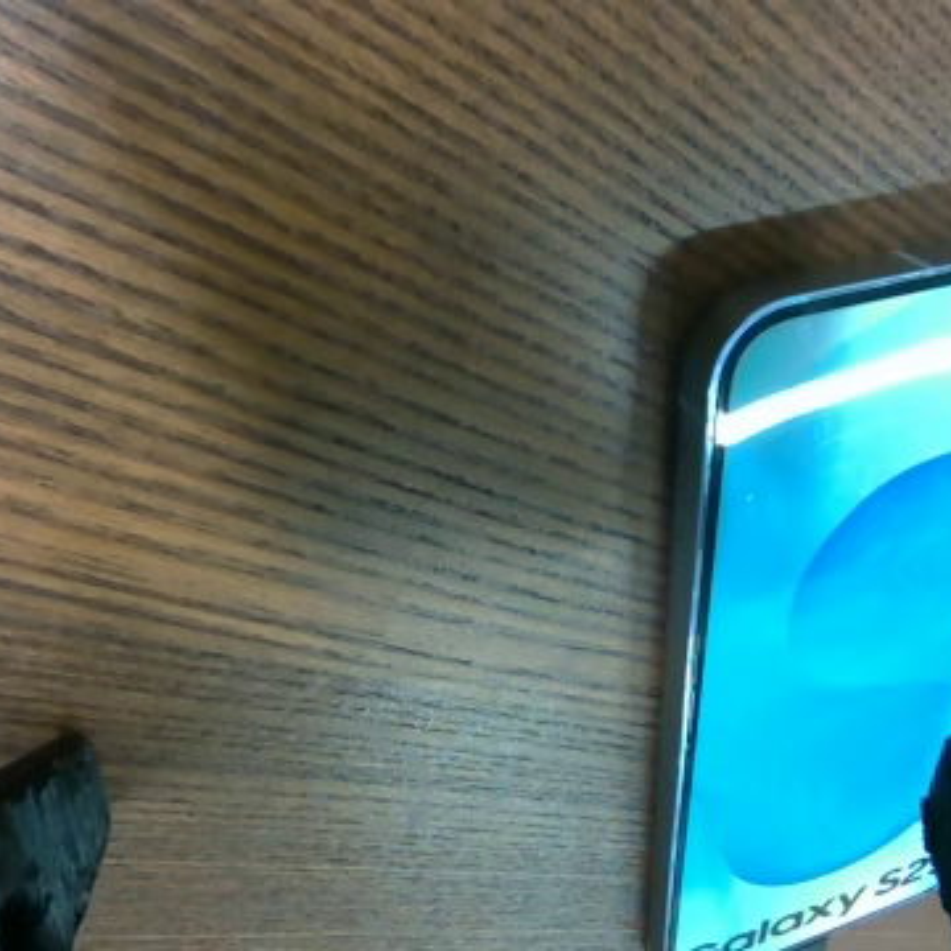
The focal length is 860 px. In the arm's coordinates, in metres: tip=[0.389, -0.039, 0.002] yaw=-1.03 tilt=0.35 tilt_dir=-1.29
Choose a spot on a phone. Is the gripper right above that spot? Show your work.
Phone: pixel (920, 394)
Spot straight below the gripper: (465, 669)
Error right in the picture ≈ 0.055 m
Error up in the picture ≈ 0.035 m
Picture right, in the arm's axes = (cos(yaw), sin(yaw)) = (cos(-1.03), sin(-1.03)) = (0.515, -0.857)
Picture up, in the arm's axes = (-sin(yaw), cos(yaw)) = (0.857, 0.515)
Move = error right × picture right + error up × picture up = 0.055 × (0.515, -0.857) + 0.035 × (0.857, 0.515) = (0.058, -0.029) m
New position = tip + move = (0.389, -0.039) + (0.058, -0.029) = (0.447, -0.068) m
Length of the move = √(0.058² + (-0.029)²) = 0.065 m
Lined up (within 0.02 m)? 0.065 ≥ 0.02, so no
